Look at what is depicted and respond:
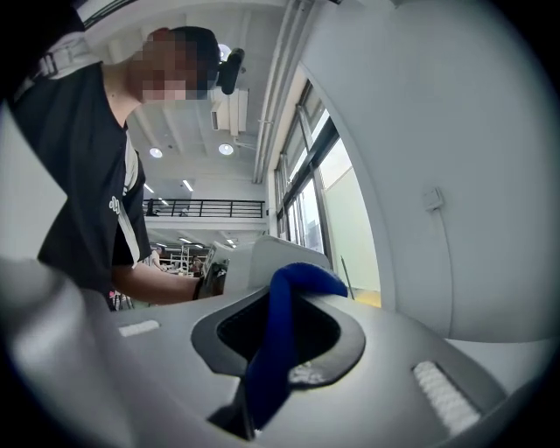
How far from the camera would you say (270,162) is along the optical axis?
4278mm

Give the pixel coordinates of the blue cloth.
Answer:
(283, 332)

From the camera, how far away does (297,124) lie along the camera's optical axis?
9.074 ft

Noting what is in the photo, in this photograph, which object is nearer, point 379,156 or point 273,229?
point 379,156

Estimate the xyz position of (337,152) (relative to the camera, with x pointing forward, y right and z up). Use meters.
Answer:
(1.431, 0.663, 0.839)

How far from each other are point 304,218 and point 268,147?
301.6cm

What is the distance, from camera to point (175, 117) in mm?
2662

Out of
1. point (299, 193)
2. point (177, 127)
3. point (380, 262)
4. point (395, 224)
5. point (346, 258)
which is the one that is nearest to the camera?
point (395, 224)

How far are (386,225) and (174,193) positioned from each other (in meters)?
6.434

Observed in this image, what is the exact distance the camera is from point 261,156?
427.7 cm

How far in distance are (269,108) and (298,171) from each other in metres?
2.048

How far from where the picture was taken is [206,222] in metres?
4.416

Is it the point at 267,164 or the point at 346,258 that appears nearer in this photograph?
the point at 346,258

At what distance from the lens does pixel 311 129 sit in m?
2.110

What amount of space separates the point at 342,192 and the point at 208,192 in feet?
15.921

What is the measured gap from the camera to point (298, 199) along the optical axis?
2522 millimetres

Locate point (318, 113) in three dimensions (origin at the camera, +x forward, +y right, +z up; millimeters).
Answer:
(1873, 615, 1879)

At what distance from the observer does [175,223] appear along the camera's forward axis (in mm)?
4037

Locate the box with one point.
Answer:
[284, 256]
